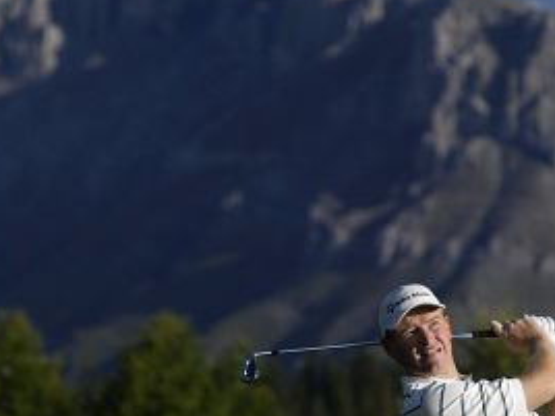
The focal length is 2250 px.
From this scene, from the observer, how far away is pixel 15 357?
68948mm

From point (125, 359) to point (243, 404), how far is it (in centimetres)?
408

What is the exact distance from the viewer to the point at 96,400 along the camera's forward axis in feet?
230

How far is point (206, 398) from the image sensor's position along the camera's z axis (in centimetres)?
6784

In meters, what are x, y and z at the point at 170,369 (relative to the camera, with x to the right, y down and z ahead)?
(-3.26, 4.93, 68.57)

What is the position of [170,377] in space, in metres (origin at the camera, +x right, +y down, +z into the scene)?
(-3.24, 5.16, 68.25)

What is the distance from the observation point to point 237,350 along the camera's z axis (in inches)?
2688

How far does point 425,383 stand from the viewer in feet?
45.5

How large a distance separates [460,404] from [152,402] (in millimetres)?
54381

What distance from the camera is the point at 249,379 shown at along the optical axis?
16604 millimetres

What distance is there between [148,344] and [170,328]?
1.30 m

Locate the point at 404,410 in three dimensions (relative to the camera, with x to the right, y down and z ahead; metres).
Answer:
(0.79, 1.26, 13.97)

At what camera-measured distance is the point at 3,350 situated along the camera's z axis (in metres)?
69.0

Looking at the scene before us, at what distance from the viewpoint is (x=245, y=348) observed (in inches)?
2668

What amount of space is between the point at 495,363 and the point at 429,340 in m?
52.6

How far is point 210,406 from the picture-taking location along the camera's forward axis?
67515 mm
